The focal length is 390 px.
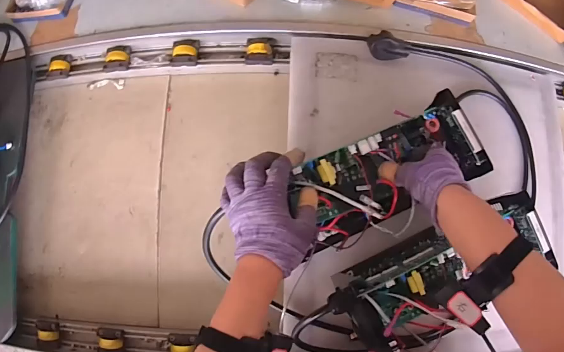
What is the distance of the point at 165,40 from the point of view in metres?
0.739

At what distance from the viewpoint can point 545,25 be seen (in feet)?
2.429

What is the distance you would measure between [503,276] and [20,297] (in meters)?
0.900

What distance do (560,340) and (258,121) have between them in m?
0.654

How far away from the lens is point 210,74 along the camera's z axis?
0.775m

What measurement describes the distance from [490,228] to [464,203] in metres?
0.037

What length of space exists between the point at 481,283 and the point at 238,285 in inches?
9.93

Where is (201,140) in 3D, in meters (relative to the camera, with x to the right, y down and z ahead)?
(-0.159, -0.072, 0.759)

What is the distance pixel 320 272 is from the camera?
634 millimetres

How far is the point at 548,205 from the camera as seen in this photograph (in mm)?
670

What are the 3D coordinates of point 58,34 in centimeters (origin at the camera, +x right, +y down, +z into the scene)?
(-49.1, -33.1, 72.3)

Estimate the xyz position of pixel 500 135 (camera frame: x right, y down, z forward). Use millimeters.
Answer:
(433, -95, 694)

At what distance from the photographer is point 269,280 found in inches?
15.62

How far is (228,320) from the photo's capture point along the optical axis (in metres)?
0.385

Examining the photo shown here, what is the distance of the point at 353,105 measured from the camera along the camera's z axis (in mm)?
685

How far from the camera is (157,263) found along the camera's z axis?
70.5 centimetres
